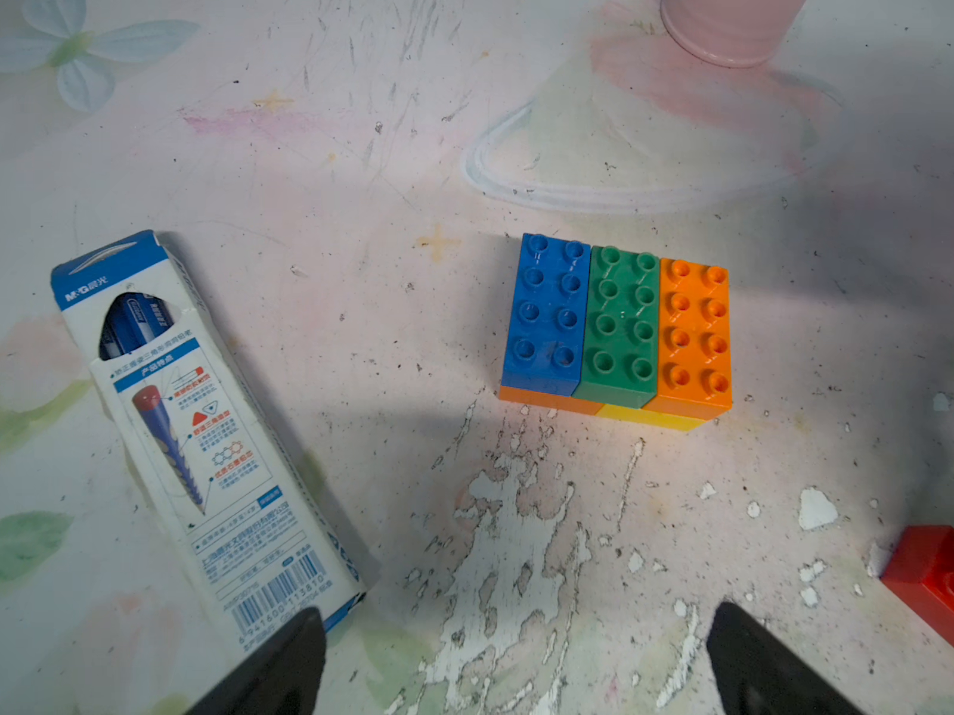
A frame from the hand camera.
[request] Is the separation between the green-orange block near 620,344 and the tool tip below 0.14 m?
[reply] yes
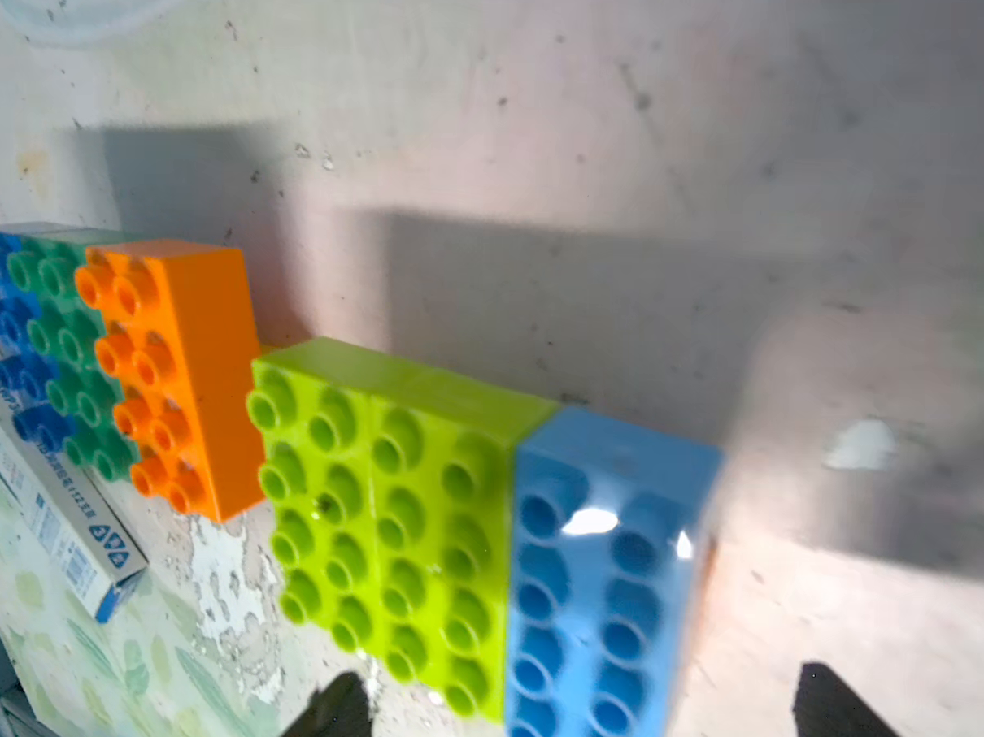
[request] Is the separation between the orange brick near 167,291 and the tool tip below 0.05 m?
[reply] no
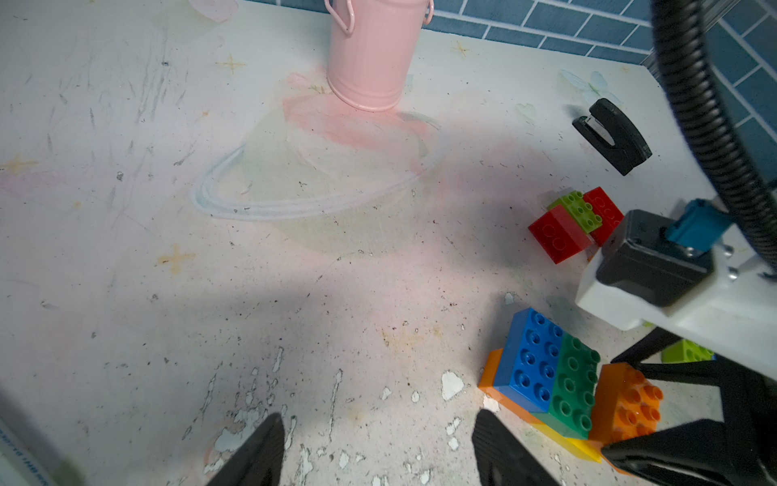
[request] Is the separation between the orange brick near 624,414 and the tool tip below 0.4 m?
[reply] yes
